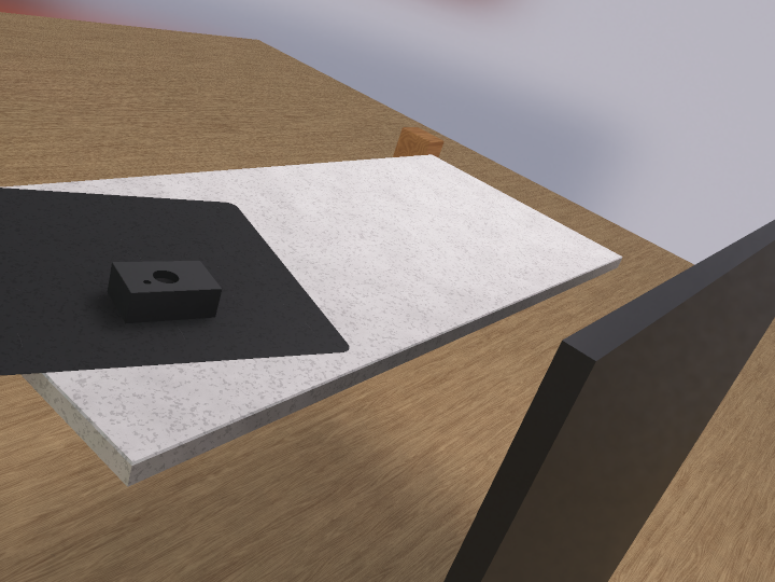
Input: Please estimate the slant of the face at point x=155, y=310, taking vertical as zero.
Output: approx. 0°
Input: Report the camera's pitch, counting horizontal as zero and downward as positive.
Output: approx. 26°
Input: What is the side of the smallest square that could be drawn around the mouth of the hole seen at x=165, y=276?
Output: approx. 3.0 centimeters
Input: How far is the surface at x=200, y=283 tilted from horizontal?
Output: approx. 1°
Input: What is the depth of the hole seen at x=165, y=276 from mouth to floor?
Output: approx. 1.1 centimeters
